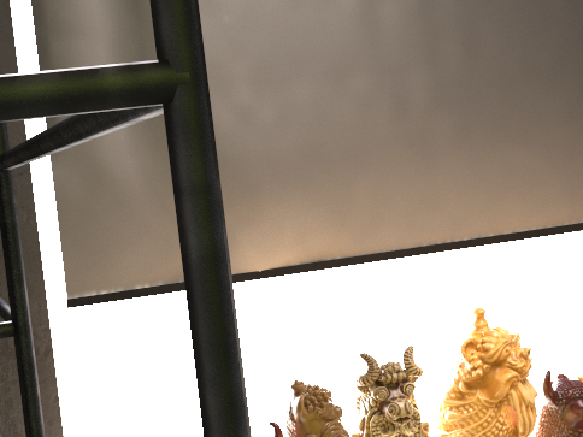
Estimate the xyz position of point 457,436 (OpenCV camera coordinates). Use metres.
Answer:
(0.49, 0.66, 3.32)

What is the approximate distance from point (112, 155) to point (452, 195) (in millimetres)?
1279

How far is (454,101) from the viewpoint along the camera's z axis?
4.01m

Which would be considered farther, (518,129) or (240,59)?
(518,129)

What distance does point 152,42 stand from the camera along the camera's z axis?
11.8 ft

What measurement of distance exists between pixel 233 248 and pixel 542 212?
1229 mm

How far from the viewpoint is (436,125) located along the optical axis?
398 centimetres

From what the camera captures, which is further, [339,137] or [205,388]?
[339,137]

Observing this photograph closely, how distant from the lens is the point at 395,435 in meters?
3.22

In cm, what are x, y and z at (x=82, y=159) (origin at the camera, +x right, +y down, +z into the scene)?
(-70, -20, 353)

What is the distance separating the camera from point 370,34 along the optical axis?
3.90 m

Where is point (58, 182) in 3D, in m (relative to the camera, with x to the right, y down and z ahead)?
(-0.78, -0.12, 3.49)

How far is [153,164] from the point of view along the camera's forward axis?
3627mm

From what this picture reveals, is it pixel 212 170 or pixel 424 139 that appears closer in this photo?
pixel 212 170

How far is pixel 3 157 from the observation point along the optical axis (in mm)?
653

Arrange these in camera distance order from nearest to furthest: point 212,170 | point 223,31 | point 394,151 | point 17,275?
point 212,170 → point 17,275 → point 223,31 → point 394,151

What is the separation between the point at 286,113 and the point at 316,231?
17.1 inches

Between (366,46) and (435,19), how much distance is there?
0.29 meters

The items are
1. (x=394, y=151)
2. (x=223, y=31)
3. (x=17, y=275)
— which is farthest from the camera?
(x=394, y=151)

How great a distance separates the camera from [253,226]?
372cm

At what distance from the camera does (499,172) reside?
408 cm

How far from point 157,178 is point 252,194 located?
336mm

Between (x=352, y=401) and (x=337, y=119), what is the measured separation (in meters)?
1.11
